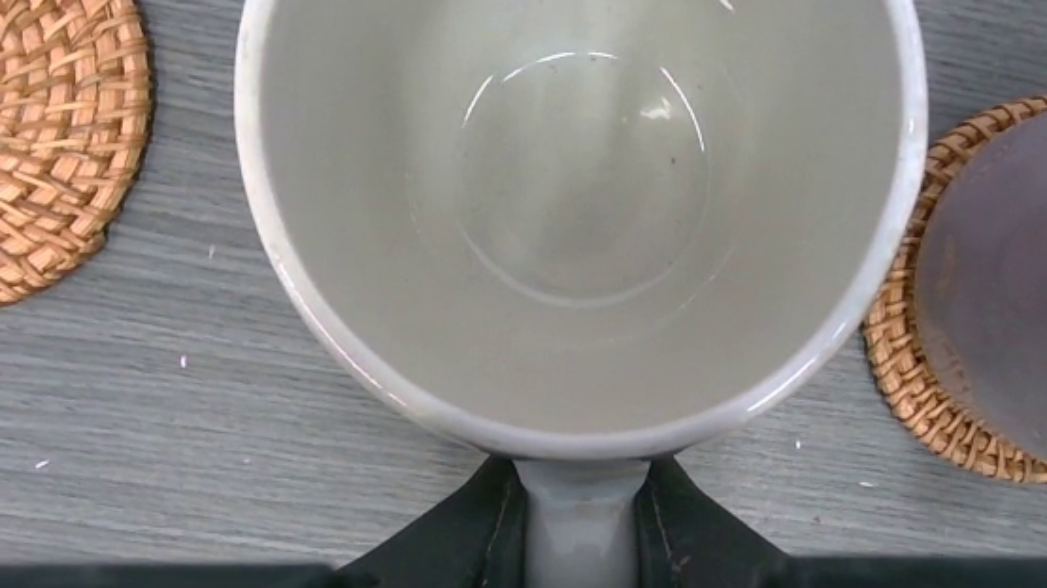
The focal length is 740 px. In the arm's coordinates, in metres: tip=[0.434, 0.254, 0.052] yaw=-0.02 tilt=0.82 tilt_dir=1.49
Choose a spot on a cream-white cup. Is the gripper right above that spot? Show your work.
Cream-white cup: at (580, 153)
Spot straight below the gripper: (582, 443)
Error right in the image ~ 0.000 m
Error up in the image ~ 0.058 m
Image right, in the arm's axes = (cos(yaw), sin(yaw)) = (cos(-0.02), sin(-0.02)) = (1.000, -0.020)
Image up, in the arm's axes = (-sin(yaw), cos(yaw)) = (0.020, 1.000)
Move = error right * image right + error up * image up = 0.000 * (1.000, -0.020) + 0.058 * (0.020, 1.000) = (0.001, 0.058) m
Target = tip + move = (0.434, 0.254) + (0.001, 0.058) = (0.435, 0.312) m
Length of the move = sqrt(0.001**2 + 0.058**2) = 0.058 m
Lined up (within 0.02 m)? 0.058 >= 0.02, so no
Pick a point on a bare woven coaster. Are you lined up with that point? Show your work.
Bare woven coaster: at (72, 53)
Spot straight below the gripper: (582, 443)
Error right in the image ~ -0.111 m
Error up in the image ~ 0.083 m
Image right, in the arm's axes = (cos(yaw), sin(yaw)) = (cos(-0.02), sin(-0.02)) = (1.000, -0.020)
Image up, in the arm's axes = (-sin(yaw), cos(yaw)) = (0.020, 1.000)
Move = error right * image right + error up * image up = -0.111 * (1.000, -0.020) + 0.083 * (0.020, 1.000) = (-0.109, 0.085) m
Target = tip + move = (0.434, 0.254) + (-0.109, 0.085) = (0.325, 0.339) m
Length of the move = sqrt((-0.109)**2 + 0.085**2) = 0.138 m
Lined up (within 0.02 m)? 0.138 >= 0.02, so no
